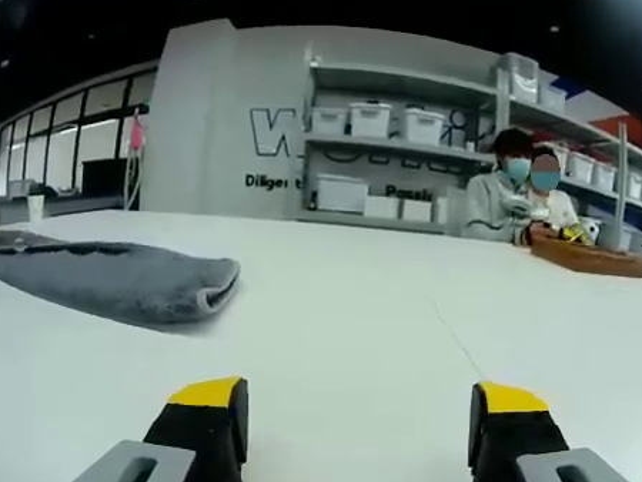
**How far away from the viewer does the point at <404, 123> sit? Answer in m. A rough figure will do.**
1.99 meters.

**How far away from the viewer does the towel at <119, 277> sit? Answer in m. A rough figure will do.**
0.28 meters.

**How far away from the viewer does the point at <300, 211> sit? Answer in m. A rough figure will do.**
2.18 meters.

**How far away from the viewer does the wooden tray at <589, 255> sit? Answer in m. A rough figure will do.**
0.52 meters.

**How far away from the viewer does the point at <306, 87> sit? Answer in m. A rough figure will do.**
1.96 meters.

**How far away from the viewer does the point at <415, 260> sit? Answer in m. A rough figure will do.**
0.56 meters.

